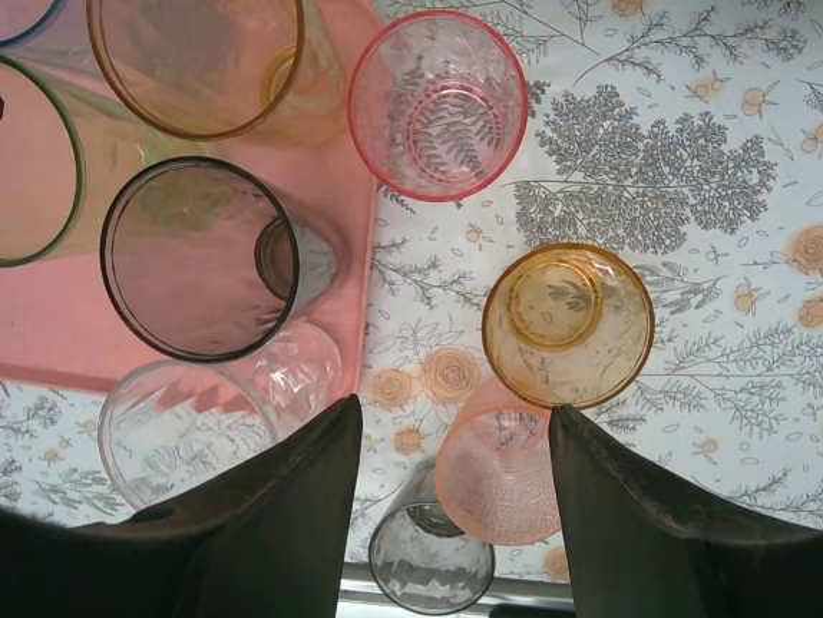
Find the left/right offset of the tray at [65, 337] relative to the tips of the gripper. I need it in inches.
10.9 inches to the left

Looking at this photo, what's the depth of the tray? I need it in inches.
around 15.3 inches

